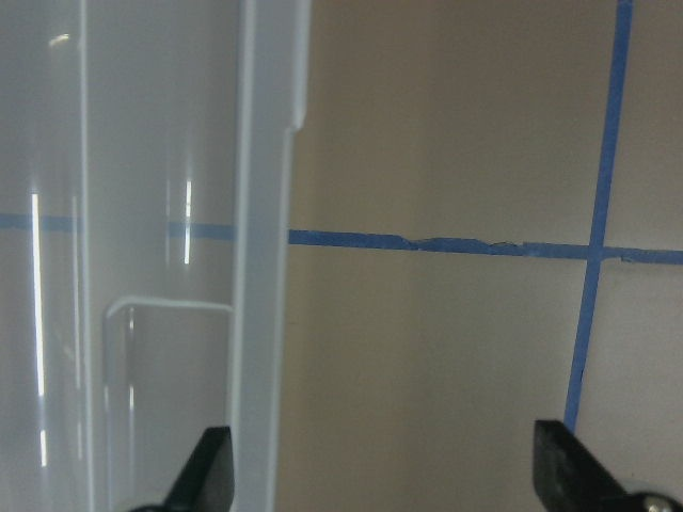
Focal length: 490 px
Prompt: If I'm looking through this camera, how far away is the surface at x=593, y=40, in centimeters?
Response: It's about 31.7 cm away.

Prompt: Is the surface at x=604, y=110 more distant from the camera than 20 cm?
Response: yes

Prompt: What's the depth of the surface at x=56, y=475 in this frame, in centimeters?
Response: Somewhere near 35.4 cm.

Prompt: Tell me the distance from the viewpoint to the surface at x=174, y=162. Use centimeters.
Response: I'd say 31.9 cm.

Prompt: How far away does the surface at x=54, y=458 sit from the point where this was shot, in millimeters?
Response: I'd say 351 mm.

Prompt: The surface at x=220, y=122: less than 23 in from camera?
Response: yes

